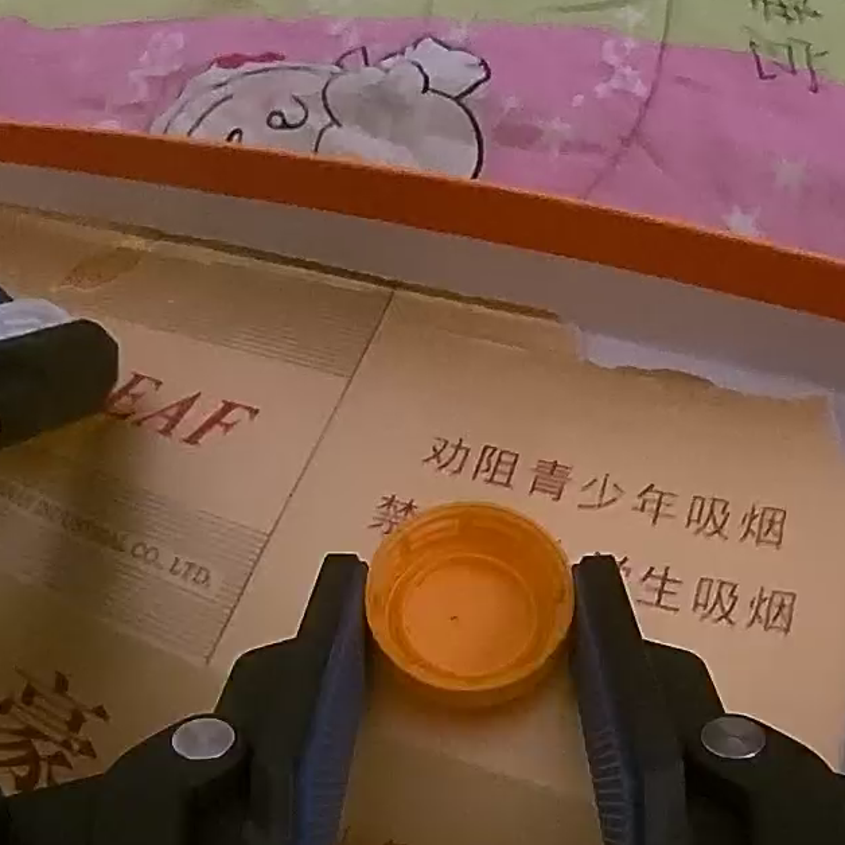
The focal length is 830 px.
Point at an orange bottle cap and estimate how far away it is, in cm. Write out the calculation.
Pixel: (468, 619)
Edge pixels: (462, 709), (477, 501)
Size in the image = sqrt((477 - 462)**2 + (709 - 501)**2) = 209 px
True size ~ 3.2 cm
Distance = focal length * true size / size in the image = 830 * 3.2 / 209 = 12.7 cm
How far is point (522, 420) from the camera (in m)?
0.150
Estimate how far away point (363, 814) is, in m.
0.112
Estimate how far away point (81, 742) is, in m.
0.118
